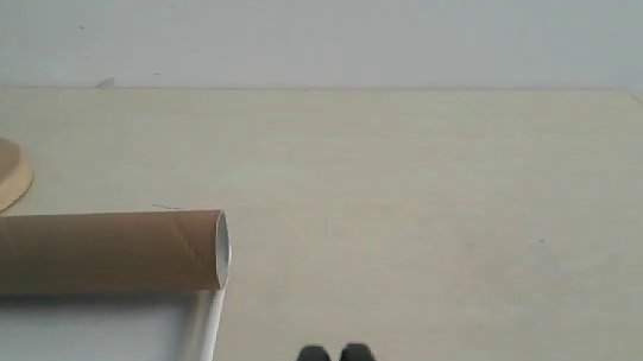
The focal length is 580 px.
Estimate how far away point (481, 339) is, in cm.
36.3
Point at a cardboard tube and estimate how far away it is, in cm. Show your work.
Position in the image: (147, 249)
Edges: (94, 214), (96, 292)
Size in pixels = √((96 - 94)² + (292 - 214)²) = 78 px
Actual size ≈ 4.7 cm
Distance from the camera = focal length × actual size / size in pixels = 580 × 4.7 / 78 = 34.9 cm
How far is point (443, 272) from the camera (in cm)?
41.3
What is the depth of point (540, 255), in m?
0.430
